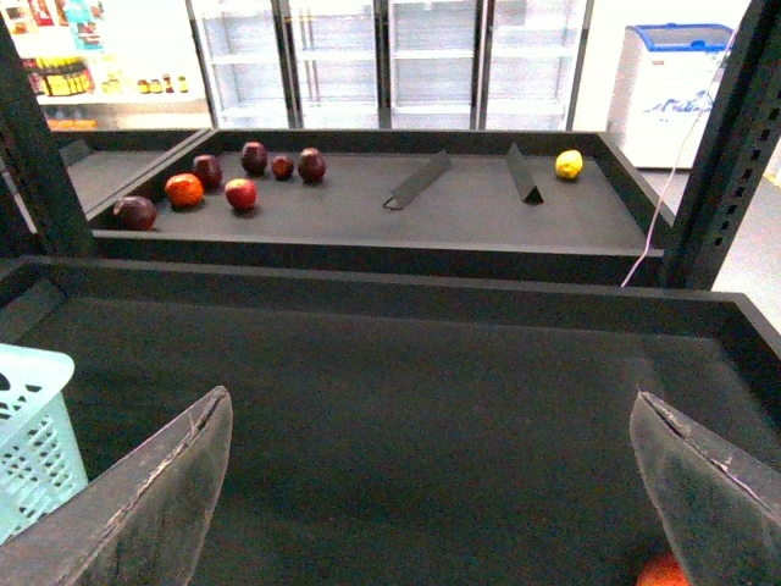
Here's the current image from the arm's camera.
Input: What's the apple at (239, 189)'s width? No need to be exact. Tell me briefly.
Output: About 0.07 m.
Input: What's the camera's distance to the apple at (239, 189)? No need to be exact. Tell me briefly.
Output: About 1.19 m.
